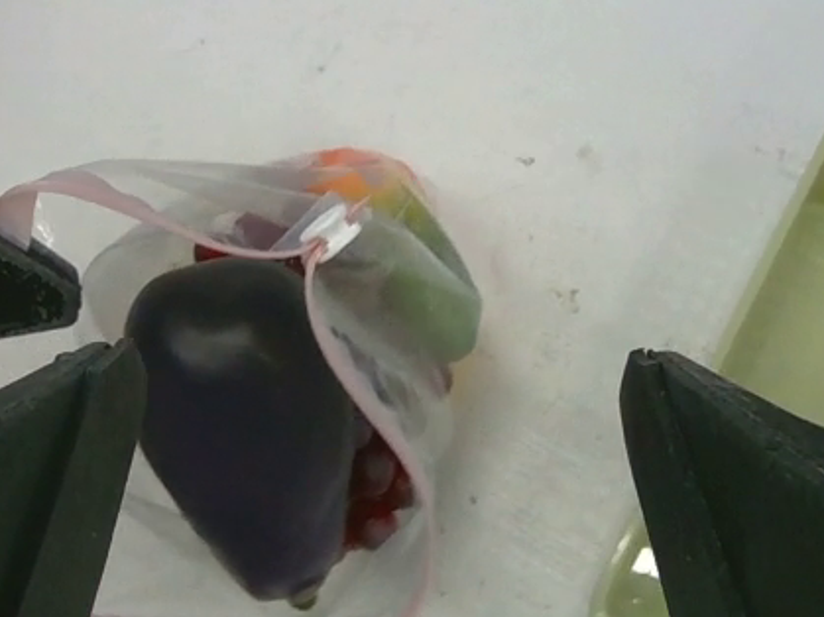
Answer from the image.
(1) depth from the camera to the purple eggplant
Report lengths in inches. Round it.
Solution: The z-distance from the camera to the purple eggplant is 10 inches.
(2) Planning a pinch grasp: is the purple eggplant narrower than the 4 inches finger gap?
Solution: yes
